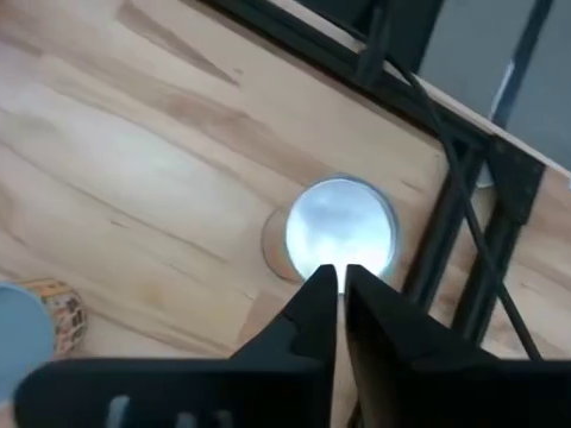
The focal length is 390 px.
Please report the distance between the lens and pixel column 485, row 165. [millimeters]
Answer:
Around 329 mm.
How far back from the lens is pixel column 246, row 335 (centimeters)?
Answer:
It's 29.5 cm away.
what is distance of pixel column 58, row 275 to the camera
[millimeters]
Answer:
The depth is 276 mm.
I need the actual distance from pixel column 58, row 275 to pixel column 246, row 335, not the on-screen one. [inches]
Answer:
5.5 in
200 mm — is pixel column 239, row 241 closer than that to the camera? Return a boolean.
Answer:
False
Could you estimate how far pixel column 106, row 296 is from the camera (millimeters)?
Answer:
I'd say 279 mm.
